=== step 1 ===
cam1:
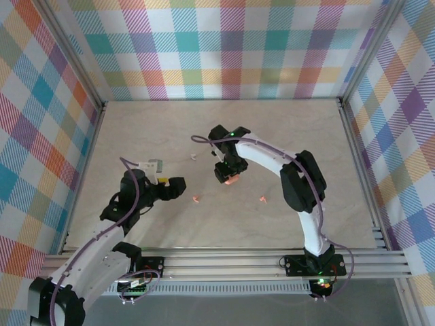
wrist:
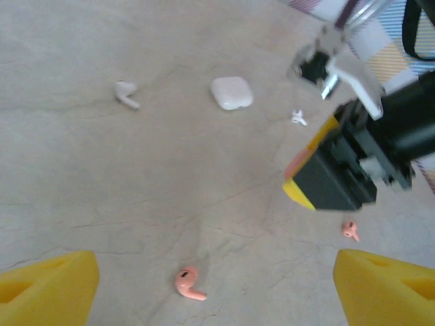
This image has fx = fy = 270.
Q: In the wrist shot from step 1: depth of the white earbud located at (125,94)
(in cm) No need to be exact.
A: 27 centimeters
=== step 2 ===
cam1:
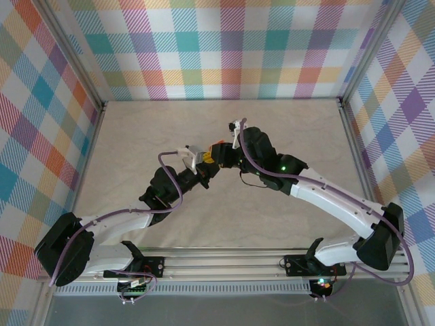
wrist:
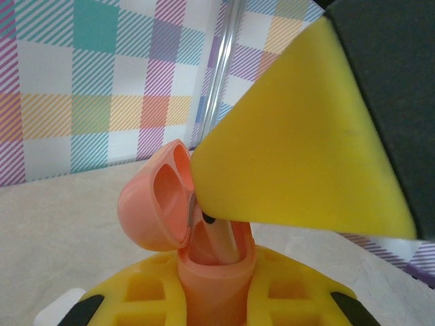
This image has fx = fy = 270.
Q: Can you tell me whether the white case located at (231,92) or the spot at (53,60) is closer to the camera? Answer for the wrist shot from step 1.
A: The spot at (53,60)
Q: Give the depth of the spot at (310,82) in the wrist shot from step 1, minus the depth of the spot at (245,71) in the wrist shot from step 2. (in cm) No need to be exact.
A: -58 centimeters
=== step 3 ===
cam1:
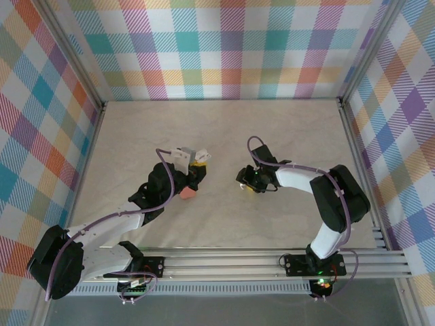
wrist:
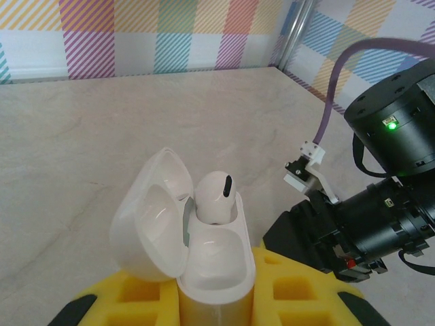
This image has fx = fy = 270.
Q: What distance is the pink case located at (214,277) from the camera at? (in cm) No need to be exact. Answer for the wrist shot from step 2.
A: 6 centimeters
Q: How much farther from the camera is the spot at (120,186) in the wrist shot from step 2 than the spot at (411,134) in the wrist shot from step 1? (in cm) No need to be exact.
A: 39 centimeters
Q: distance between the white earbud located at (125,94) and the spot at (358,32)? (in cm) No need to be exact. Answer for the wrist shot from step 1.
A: 82 centimeters
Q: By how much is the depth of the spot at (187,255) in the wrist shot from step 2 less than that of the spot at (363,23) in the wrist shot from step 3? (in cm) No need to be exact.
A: 58 centimeters
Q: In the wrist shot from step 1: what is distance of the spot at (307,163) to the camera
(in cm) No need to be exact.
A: 21 centimeters
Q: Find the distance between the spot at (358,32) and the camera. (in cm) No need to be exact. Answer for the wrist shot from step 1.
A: 80 centimeters
